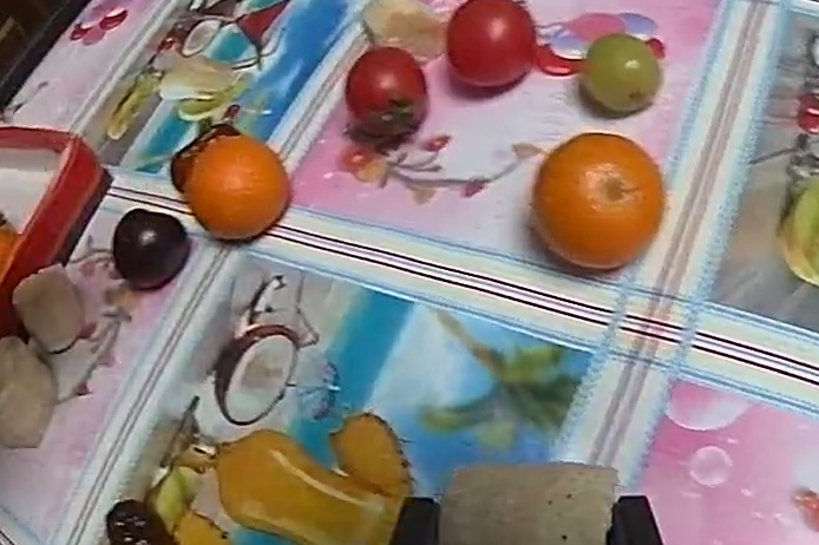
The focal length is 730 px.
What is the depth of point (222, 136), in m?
0.22
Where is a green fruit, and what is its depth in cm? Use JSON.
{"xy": [622, 74], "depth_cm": 20.0}
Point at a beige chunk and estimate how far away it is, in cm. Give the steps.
Position in the image: (524, 532)
Edge pixels: (440, 528), (606, 537)
Apparent span = √((606 - 440)² + (537 - 528)²) = 166 px
Actual span ≈ 2.6 cm
Distance from the camera = focal length · actual span / apparent span = 730 · 2.6 / 166 = 11.4 cm
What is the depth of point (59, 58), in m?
0.32
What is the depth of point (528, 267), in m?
0.20
